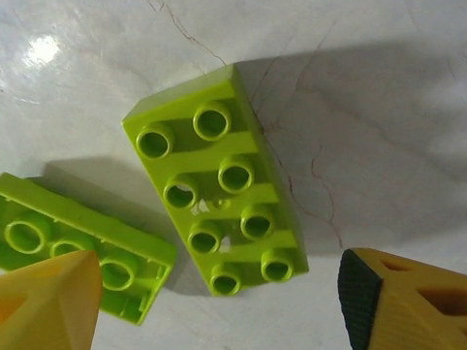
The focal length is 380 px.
does the lime-green lego brick at (28, 225) fall within 6 centimeters of gripper tips
Reply YES or NO.
NO.

